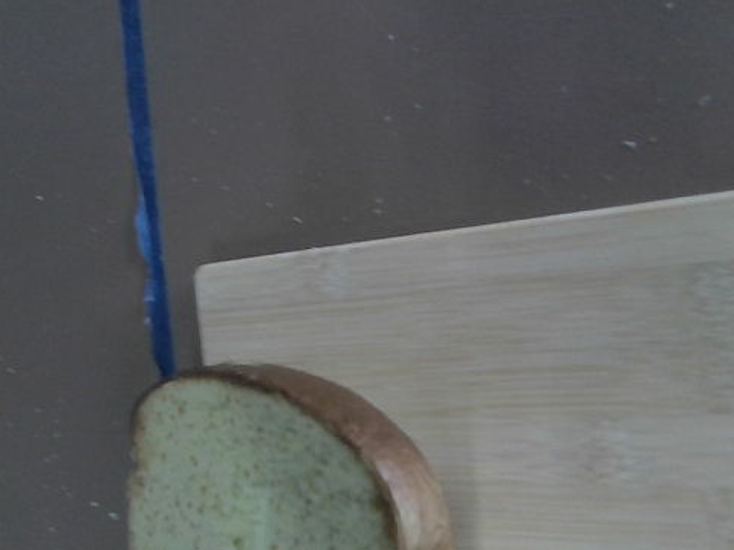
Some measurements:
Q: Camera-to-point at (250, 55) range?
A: Roughly 256 mm from the viewpoint.
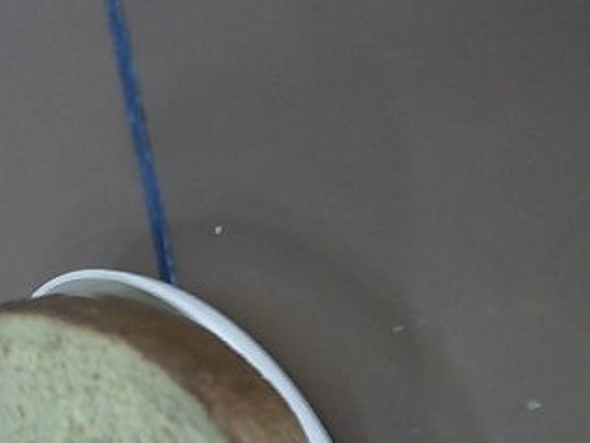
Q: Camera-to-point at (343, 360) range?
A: Roughly 286 mm from the viewpoint.
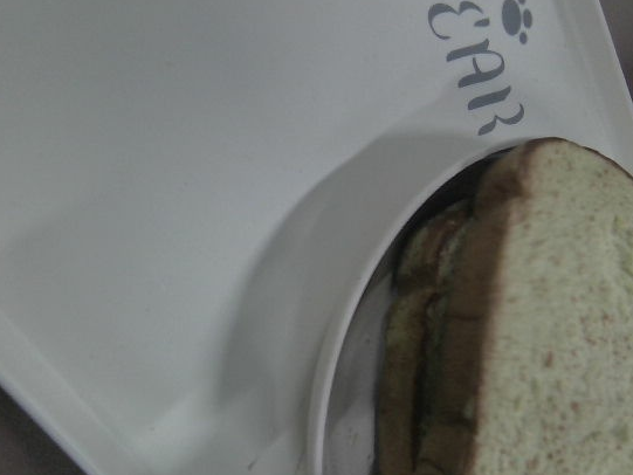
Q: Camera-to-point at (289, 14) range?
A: Roughly 173 mm from the viewpoint.
